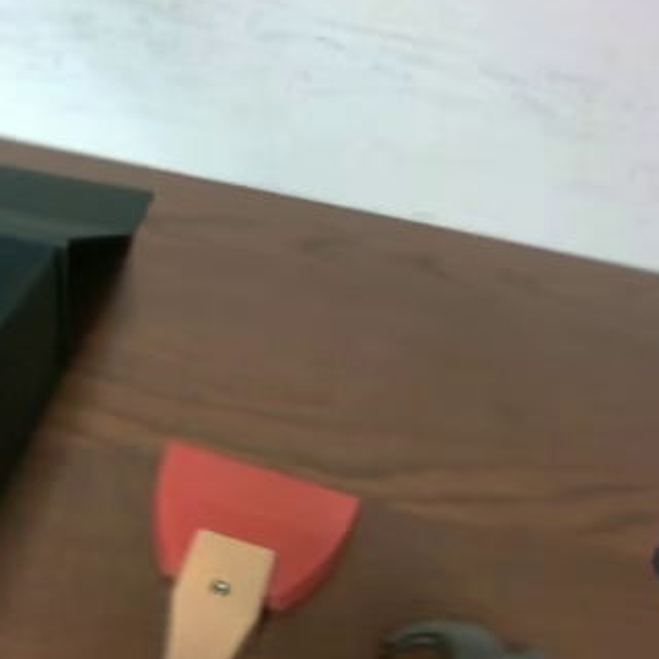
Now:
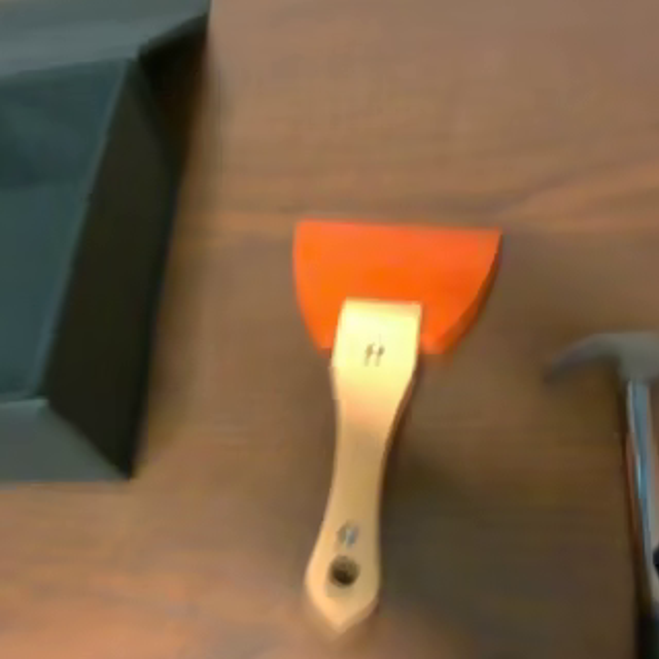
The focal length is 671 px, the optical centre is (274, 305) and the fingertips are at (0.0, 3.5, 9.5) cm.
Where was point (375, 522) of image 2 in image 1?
out of view
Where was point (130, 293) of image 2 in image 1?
out of view
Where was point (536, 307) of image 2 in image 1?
[382, 581]
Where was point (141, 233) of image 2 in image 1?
[12, 410]
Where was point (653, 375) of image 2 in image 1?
out of view
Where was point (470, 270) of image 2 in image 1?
[326, 530]
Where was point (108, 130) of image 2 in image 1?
[20, 301]
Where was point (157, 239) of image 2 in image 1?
[24, 422]
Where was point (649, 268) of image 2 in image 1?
[487, 567]
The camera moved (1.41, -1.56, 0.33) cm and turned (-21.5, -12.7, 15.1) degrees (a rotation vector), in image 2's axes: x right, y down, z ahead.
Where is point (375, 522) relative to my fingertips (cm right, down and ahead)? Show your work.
Match in image 1: out of view, so can't triangulate
Depth ≈ 24.3 cm
Right of the camera = (x - centre x) * depth / focal length = (375 - 274) * 24.3 / 671 = 3.7 cm
Down from the camera = (y - centre y) * depth / focal length = (522 - 305) * 24.3 / 671 = 7.9 cm
Offset = (right, down, depth) - fingertips = (3.7, 7.9, 24.3) - (0.0, 3.5, 9.5) = (3.7, 4.4, 14.8) cm
Between the fingers? no
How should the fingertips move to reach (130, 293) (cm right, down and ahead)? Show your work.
Match in image 1: out of view, so can't triangulate
Depth ≈ 29.9 cm
Right of the camera = (x - centre x) * depth / focal length = (130 - 274) * 29.9 / 671 = -6.4 cm
Down from the camera = (y - centre y) * depth / focal length = (293 - 305) * 29.9 / 671 = -0.5 cm
Offset = (right, down, depth) - fingertips = (-6.4, -0.5, 29.9) - (0.0, 3.5, 9.5) = (-6.4, -4.0, 20.4) cm
Between the fingers? no
